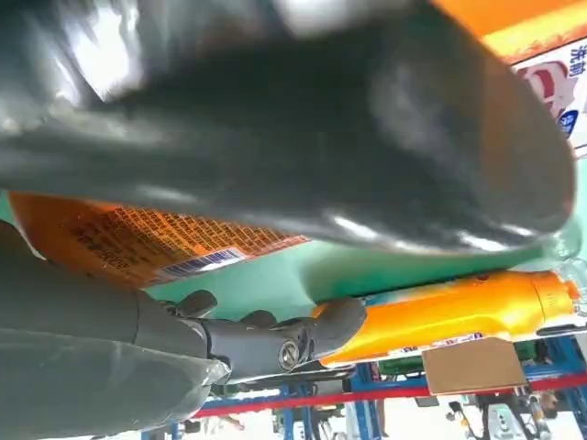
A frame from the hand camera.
what depth is the point at x=322, y=273 at
Answer in inches. Roughly is fine.
=> approx. 16 in
Identify the one closer to the camera: the point at x=381, y=335 or the point at x=377, y=379.
=> the point at x=381, y=335
What distance is the point at x=368, y=280 from the camera at? Answer in inches. Roughly is fine.
=> approx. 17 in
How far into the scene is the point at x=463, y=284, counting from the camera? Answer in inches. Roughly is fine.
=> approx. 18 in
Tell me the distance from the viewpoint to the point at x=443, y=269. Answer in inches. Roughly is fine.
=> approx. 17 in
